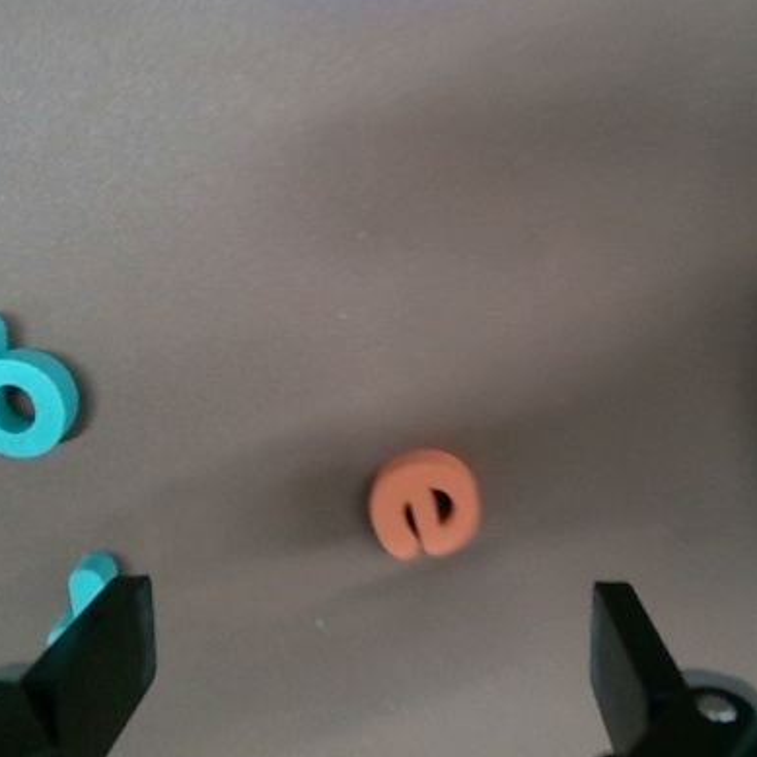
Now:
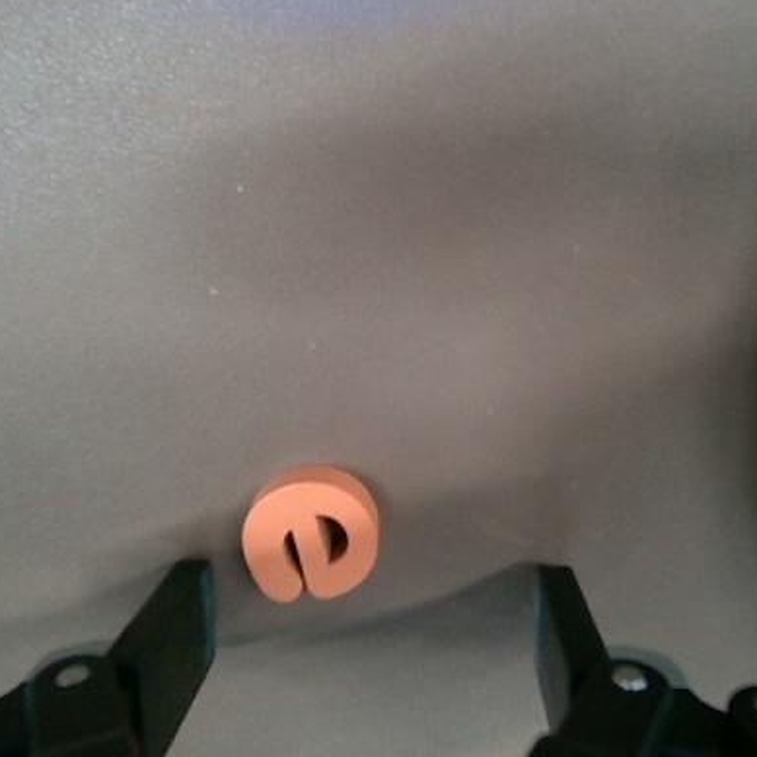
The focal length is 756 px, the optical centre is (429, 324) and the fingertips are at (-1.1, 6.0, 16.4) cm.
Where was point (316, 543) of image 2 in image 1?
[429, 511]
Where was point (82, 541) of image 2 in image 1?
[239, 512]
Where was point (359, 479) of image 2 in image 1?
[460, 458]
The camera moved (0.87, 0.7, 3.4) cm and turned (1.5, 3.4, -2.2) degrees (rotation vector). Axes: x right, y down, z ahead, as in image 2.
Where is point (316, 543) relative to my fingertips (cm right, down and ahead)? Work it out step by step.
In image 1: (429, 511)
Lens distortion: small
Without the rotation = (429, 511) rotated by (-1.5, -3.4, 2.2) degrees = (376, 532)
Shift in x = 376 - 316 = 60 px
Pixels from centre = 376 - 429 = -53 px
Depth = (focal length * move right - pixels from centre * move ahead) / shift = (756 * 0.87 - (-53) * 3.4) / 60 = (657.72 - (-180.2)) / 60 = 837.92 / 60 = 14.0 cm
Right of the camera = (x - centre x) * depth / focal length = (316 - 429) * 14.0 / 756 = -2.1 cm
Down from the camera = (y - centre y) * depth / focal length = (543 - 324) * 14.0 / 756 = 4.1 cm
From the fingertips = (right, down, depth) - fingertips = (-2.1, 4.1, 14.0) - (-1.1, 6.0, 16.4) = (-1.0, -1.9, -2.4) cm
Is that point where the fingertips would close? no
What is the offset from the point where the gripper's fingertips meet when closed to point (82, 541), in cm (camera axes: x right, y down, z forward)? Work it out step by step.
In image 1: (239, 512)
Lens distortion: small
Without the rotation = (239, 512) rotated by (-1.5, -3.4, 2.2) degrees = (181, 528)
Shift in x = 181 - 82 = 99 px
Pixels from centre = 181 - 429 = -248 px
Depth = (focal length * move right - pixels from centre * move ahead) / shift = (756 * 0.87 - (-248) * 3.4) / 99 = (657.72 - (-843.2)) / 99 = 1500.92 / 99 = 15.2 cm
Right of the camera = (x - centre x) * depth / focal length = (82 - 429) * 15.2 / 756 = -7.0 cm
Down from the camera = (y - centre y) * depth / focal length = (541 - 324) * 15.2 / 756 = 4.4 cm
From the fingertips = (right, down, depth) - fingertips = (-7.0, 4.4, 15.2) - (-1.1, 6.0, 16.4) = (-5.9, -1.6, -1.2) cm
Is that point where the fingertips would close? no
